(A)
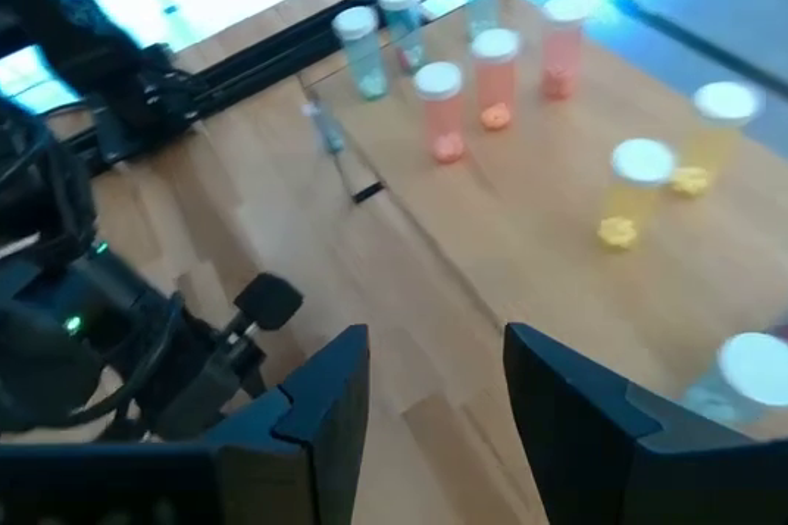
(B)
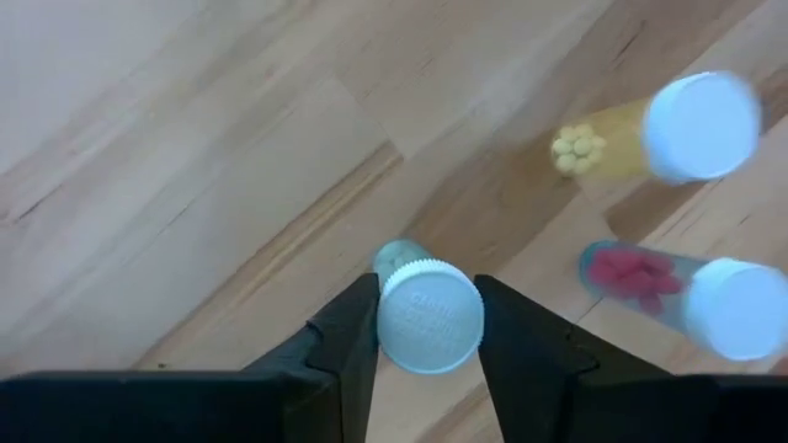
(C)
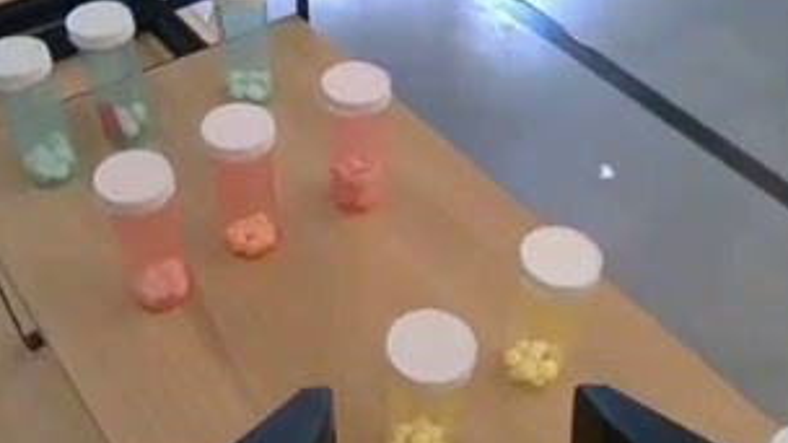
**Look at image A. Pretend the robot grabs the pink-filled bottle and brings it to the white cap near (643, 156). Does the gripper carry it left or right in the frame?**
Right

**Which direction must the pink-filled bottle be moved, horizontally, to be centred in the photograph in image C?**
Right

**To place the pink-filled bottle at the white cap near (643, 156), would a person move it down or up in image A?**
Down

